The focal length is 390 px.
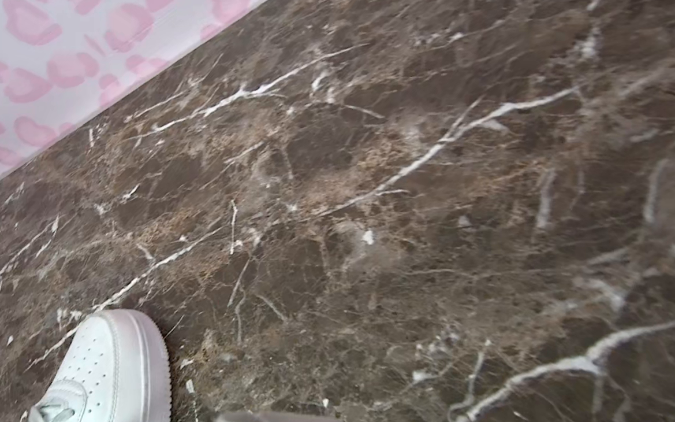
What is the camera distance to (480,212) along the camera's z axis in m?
0.294

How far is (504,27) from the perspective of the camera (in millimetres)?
354

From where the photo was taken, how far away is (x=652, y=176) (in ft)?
0.889

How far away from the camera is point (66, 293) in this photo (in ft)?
1.326

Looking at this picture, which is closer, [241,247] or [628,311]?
[628,311]

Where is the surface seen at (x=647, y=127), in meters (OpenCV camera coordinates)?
(0.192, -0.048, 0.284)

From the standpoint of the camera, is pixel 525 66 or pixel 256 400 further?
pixel 525 66

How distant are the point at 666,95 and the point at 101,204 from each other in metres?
0.530

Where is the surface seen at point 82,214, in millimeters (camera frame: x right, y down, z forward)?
(-328, 4, 453)

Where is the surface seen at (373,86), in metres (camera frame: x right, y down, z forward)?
(0.029, -0.107, 0.376)

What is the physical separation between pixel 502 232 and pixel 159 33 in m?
0.495

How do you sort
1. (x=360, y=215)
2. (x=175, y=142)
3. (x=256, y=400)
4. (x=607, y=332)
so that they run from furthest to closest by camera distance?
(x=175, y=142), (x=360, y=215), (x=256, y=400), (x=607, y=332)

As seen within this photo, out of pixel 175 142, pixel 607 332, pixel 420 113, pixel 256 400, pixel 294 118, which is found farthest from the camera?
pixel 175 142

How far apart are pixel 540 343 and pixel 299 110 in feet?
0.896

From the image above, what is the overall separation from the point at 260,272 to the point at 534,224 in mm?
206

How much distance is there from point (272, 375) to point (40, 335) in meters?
0.309

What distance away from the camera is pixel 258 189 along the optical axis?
371mm

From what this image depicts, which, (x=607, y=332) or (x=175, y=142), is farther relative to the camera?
(x=175, y=142)

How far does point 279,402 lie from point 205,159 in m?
0.252

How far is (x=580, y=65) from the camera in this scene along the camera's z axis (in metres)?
0.318

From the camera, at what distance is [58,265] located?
0.428m

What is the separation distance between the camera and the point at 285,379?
0.935ft

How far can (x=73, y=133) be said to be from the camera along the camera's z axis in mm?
543
